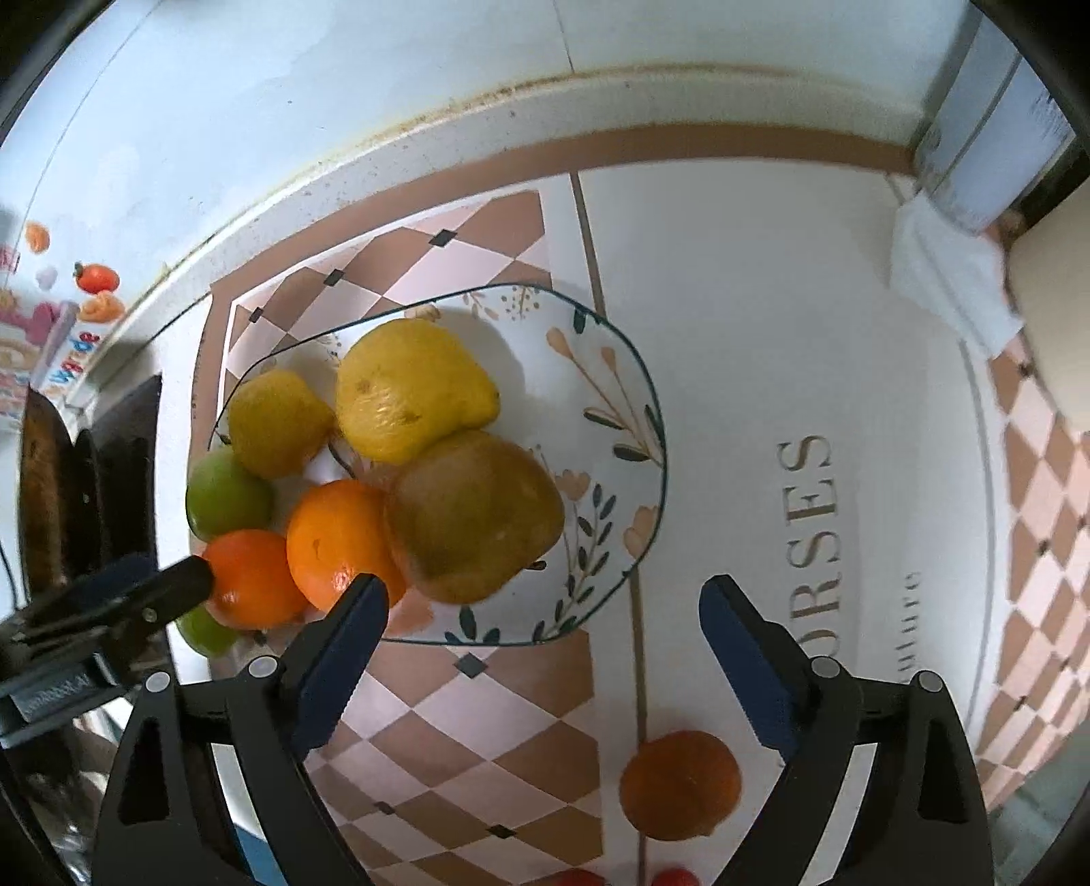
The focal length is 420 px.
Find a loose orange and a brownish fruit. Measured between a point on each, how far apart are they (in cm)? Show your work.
Loose orange: pixel (680, 784), depth ~ 13.0 cm
Brownish fruit: pixel (474, 515), depth ~ 13.4 cm
Offset in the image plane ~ 14.0 cm
Depth offset = 13.4 - 13.0 = 0.4 cm
Straight-line distance = sqrt(offset in the image plane**2 + depth offset**2) = sqrt(14.0**2 + 0.4**2) = 14.0 cm
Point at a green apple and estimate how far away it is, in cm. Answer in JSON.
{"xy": [229, 495], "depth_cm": 18.4}
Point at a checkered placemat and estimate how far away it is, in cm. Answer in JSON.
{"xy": [784, 341], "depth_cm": 17.8}
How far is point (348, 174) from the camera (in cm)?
21.4
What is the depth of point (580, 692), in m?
0.184
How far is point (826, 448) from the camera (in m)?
0.169
